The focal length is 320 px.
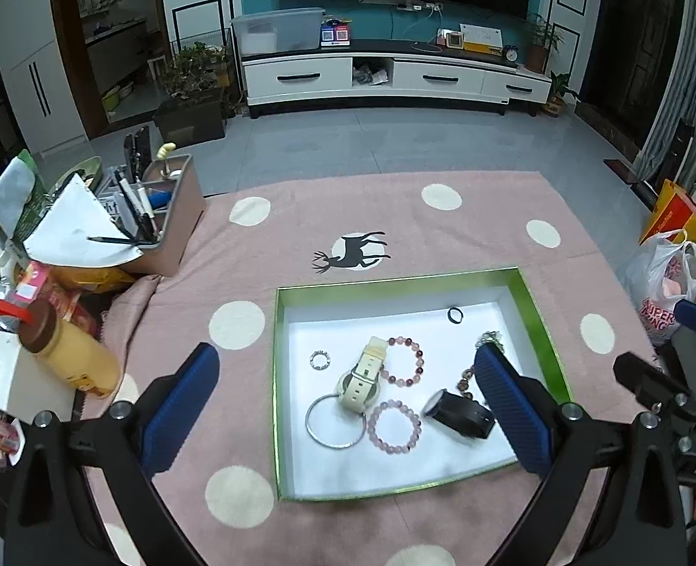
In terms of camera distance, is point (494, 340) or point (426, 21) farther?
point (426, 21)

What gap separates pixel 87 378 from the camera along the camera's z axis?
0.26m

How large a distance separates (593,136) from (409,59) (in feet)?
5.60

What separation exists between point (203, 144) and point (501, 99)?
188.6cm

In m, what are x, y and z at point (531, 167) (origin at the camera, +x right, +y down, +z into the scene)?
(0.986, -0.593, 1.397)

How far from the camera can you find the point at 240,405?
1.022 ft

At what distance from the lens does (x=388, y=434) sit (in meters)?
0.29

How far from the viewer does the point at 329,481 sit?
266 mm

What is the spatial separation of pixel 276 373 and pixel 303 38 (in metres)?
1.72

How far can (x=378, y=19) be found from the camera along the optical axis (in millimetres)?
1434

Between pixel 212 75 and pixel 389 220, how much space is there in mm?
1681

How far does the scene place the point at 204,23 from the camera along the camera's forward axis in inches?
49.24

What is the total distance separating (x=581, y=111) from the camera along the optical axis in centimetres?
191.6

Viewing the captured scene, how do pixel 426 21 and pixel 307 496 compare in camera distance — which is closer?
pixel 307 496

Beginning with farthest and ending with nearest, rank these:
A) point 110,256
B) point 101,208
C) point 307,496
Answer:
point 101,208 > point 110,256 > point 307,496

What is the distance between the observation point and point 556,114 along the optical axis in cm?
186.3

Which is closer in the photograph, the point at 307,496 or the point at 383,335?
the point at 307,496

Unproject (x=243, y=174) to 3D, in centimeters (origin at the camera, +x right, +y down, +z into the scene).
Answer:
(-47.1, -47.6, 129.7)

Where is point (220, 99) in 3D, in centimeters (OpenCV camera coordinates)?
(-66.3, -93.3, 133.1)

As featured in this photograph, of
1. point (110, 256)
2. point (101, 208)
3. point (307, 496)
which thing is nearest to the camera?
point (307, 496)

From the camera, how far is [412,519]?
24.2cm

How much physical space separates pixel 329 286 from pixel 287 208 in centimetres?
22.9

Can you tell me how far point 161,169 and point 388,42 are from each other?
5.811 feet
